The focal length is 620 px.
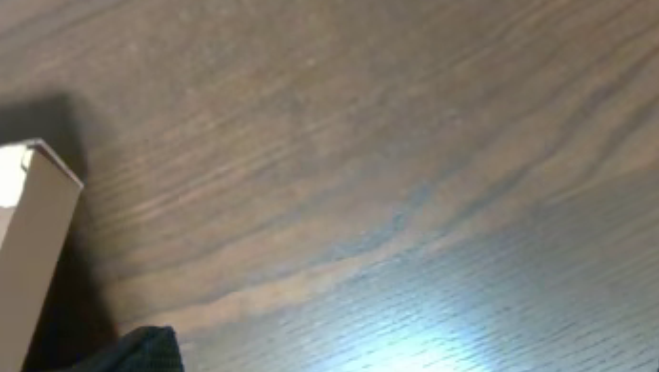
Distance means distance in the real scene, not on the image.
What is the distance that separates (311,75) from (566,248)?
166mm

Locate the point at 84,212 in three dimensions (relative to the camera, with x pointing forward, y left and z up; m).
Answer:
(0.387, 0.141, -0.015)

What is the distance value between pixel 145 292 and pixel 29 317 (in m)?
0.066

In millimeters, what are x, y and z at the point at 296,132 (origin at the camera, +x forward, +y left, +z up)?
(347, 17, 30)

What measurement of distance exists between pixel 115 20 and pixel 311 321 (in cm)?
20.5

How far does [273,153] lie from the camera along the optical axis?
1.155 feet

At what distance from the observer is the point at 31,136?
1.280 ft

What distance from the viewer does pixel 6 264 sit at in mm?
323

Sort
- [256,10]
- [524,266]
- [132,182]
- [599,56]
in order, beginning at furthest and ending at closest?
[132,182] → [256,10] → [524,266] → [599,56]

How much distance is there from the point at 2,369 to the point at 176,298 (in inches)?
3.62

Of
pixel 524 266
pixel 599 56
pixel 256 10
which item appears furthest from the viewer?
pixel 256 10

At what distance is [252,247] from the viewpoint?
0.362m

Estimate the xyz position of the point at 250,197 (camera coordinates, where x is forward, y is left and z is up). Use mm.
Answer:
(359, 43, -6)

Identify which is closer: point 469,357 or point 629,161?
point 629,161

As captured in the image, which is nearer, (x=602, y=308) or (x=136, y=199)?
(x=602, y=308)

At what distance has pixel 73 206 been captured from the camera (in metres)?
0.372

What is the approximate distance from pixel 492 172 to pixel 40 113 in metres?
0.265

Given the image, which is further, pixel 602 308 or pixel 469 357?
pixel 469 357

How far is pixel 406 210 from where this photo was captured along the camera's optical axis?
33.6 cm

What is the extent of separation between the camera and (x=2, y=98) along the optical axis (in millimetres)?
392

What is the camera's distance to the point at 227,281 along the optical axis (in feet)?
1.210

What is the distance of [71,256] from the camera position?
0.393 m

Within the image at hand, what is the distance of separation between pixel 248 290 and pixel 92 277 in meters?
0.097
